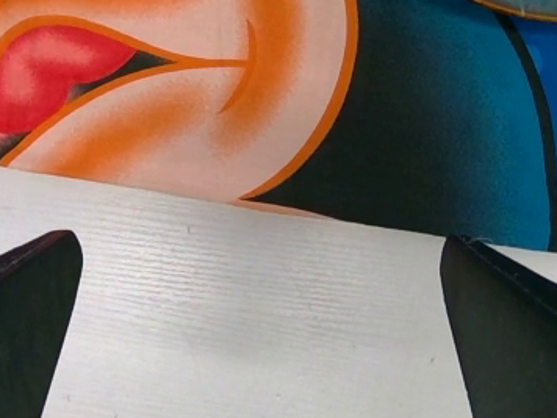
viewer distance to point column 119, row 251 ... 287 mm.
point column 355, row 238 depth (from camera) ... 288 mm.
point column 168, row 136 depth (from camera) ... 275 mm.
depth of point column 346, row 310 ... 295 mm.
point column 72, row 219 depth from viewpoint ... 284 mm.
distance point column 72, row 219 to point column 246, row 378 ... 112 mm.
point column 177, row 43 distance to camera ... 266 mm.
